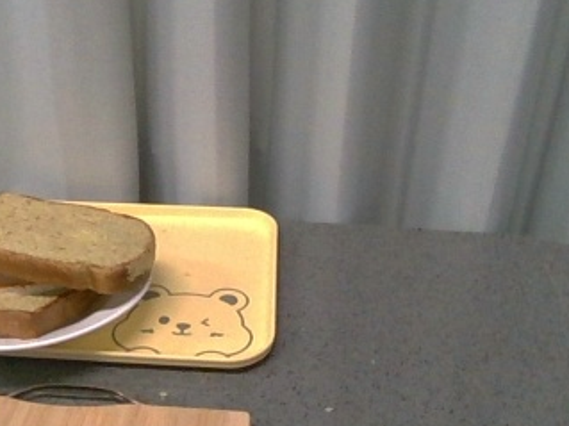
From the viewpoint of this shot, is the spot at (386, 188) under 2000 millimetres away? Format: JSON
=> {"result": true}
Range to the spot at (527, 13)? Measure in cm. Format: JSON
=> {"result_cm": 62}
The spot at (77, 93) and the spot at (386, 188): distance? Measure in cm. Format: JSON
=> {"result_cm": 32}
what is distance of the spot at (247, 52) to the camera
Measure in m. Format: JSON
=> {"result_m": 0.66}
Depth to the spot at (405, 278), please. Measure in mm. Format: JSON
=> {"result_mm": 630}
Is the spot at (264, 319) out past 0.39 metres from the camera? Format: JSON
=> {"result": true}
